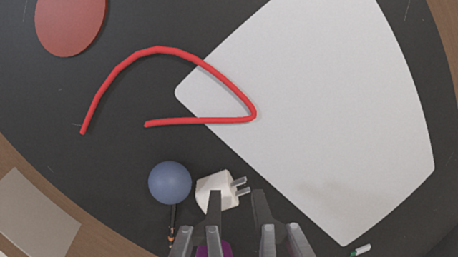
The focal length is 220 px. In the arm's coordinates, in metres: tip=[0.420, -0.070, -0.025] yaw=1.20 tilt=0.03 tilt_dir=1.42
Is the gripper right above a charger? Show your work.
Charger: at (222, 183)
Where the gripper would land: (230, 146)
Gap right in the picture: about -0.009 m
Gap up in the picture: about -0.025 m
Picture right, in the arm's axes = (cos(yaw), sin(yaw)) = (cos(1.20), sin(1.20)) = (0.362, 0.932)
Picture up, in the arm's axes = (-sin(yaw), cos(yaw)) = (-0.932, 0.362)
Move = gap right * picture right + gap up * picture up = -0.009 * (0.362, 0.932) + (-0.025) * (-0.932, 0.362) = (0.020, -0.017) m
New position = tip + move = (0.420, -0.070) + (0.020, -0.017) = (0.440, -0.087) m
Distance to move = sqrt(0.020^2 + (-0.017)^2) = 0.026 m
Lined up (within 0.02 m)? 0.026 >= 0.02, so no
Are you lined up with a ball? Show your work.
Ball: at (169, 182)
Where the gripper would land: (230, 146)
Gap right in the picture: about -0.055 m
Gap up in the picture: about -0.015 m
Picture right, in the arm's axes = (cos(yaw), sin(yaw)) = (cos(1.20), sin(1.20)) = (0.362, 0.932)
Picture up, in the arm's axes = (-sin(yaw), cos(yaw)) = (-0.932, 0.362)
Move = gap right * picture right + gap up * picture up = -0.055 * (0.362, 0.932) + (-0.015) * (-0.932, 0.362) = (-0.006, -0.057) m
New position = tip + move = (0.420, -0.070) + (-0.006, -0.057) = (0.414, -0.127) m
Distance to move = sqrt((-0.006)^2 + (-0.057)^2) = 0.057 m
Lined up (within 0.02 m)? 0.057 >= 0.02, so no
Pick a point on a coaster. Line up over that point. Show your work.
Coaster: at (69, 24)
Where the gripper would land: (230, 146)
Gap right in the picture: about -0.152 m
Gap up in the picture: about 0.129 m
Picture right, in the arm's axes = (cos(yaw), sin(yaw)) = (cos(1.20), sin(1.20)) = (0.362, 0.932)
Picture up, in the arm's axes = (-sin(yaw), cos(yaw)) = (-0.932, 0.362)
Move = gap right * picture right + gap up * picture up = -0.152 * (0.362, 0.932) + 0.129 * (-0.932, 0.362) = (-0.175, -0.095) m
New position = tip + move = (0.420, -0.070) + (-0.175, -0.095) = (0.245, -0.165) m
Distance to move = sqrt((-0.175)^2 + (-0.095)^2) = 0.199 m
Lined up to begin with (within 0.02 m)? 0.199 >= 0.02, so no
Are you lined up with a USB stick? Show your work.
USB stick: at (360, 250)
Where the gripper would land: (230, 146)
Gap right in the picture: about 0.244 m
Gap up in the picture: about -0.225 m
Picture right, in the arm's axes = (cos(yaw), sin(yaw)) = (cos(1.20), sin(1.20)) = (0.362, 0.932)
Picture up, in the arm's axes = (-sin(yaw), cos(yaw)) = (-0.932, 0.362)
Move = gap right * picture right + gap up * picture up = 0.244 * (0.362, 0.932) + (-0.225) * (-0.932, 0.362) = (0.298, 0.146) m
New position = tip + move = (0.420, -0.070) + (0.298, 0.146) = (0.718, 0.076) m
Distance to move = sqrt(0.298^2 + 0.146^2) = 0.332 m
Lined up (within 0.02 m)? 0.332 >= 0.02, so no
